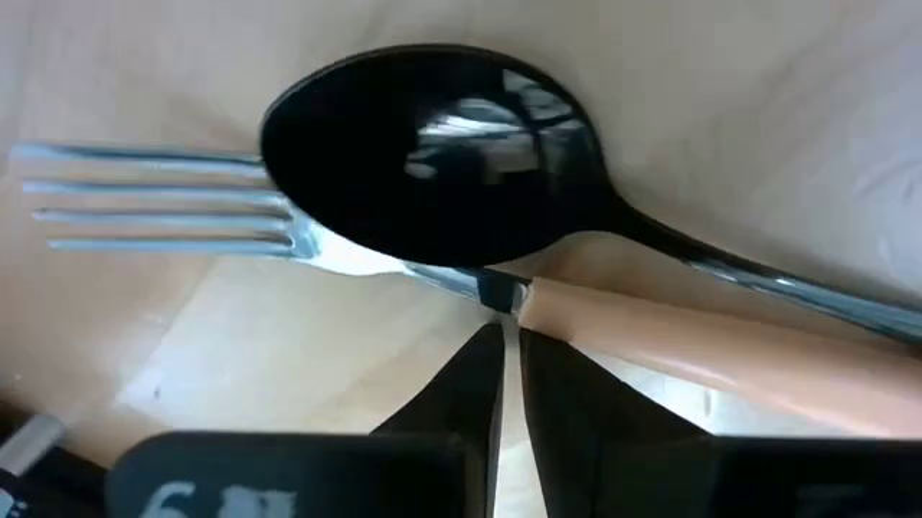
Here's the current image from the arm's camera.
- Horizontally in the photo, is the path from the dark spoon at (432, 158) to the tan handle at (692, 338) to the right or to the left?
- Right.
- The dark spoon at (432, 158) is the destination. Which way should the fork at (159, 217) be pushed: left or right?
- Right.
- Toward the fork at (159, 217) in the image: is the tan handle at (692, 338) moved up or down?
- Up.
